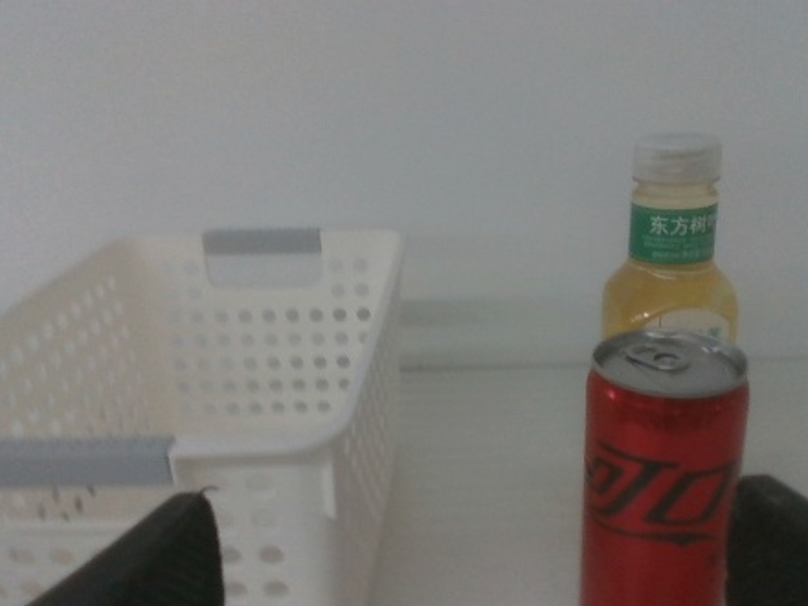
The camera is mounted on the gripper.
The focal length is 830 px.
the can left/right of gripper: Right
end effector to the bottle axial: 273 mm
distance from camera to the can: 286 mm
L/R offset to the bottle: 102 mm to the right
